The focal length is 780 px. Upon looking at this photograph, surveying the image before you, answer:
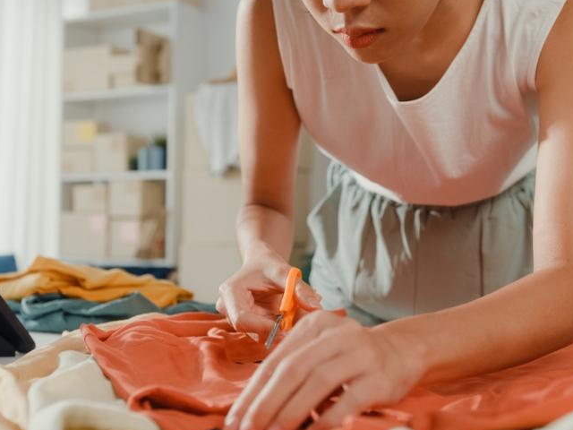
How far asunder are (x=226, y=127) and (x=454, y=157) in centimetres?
262

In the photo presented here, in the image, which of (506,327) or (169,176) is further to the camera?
(169,176)

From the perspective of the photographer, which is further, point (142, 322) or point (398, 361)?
point (142, 322)

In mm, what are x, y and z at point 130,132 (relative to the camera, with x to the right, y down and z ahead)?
(-881, -467, 4431)

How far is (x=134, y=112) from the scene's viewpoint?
4.42 m

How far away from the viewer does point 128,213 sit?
155 inches

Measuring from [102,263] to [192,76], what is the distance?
1097 mm

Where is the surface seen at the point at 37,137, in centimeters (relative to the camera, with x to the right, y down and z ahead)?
(-138, -43, 434)

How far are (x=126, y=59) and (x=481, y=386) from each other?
3658 millimetres

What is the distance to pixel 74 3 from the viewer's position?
467cm

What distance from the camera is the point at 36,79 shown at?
14.1 ft

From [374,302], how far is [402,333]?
29.0 inches

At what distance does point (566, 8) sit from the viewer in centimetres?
84

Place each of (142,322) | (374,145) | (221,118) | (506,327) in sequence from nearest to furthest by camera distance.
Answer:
(506,327)
(142,322)
(374,145)
(221,118)

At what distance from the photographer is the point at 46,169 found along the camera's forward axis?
4.44 meters

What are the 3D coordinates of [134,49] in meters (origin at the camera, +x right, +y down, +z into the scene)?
(-0.78, -0.85, 4.02)

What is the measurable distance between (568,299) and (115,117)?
13.4 ft

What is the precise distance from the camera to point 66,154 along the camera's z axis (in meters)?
4.18

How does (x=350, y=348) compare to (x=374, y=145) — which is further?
(x=374, y=145)

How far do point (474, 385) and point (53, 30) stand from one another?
4271 mm

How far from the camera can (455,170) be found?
109cm

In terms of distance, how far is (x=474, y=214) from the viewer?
4.10ft

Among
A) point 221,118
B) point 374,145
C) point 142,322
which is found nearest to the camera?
point 142,322
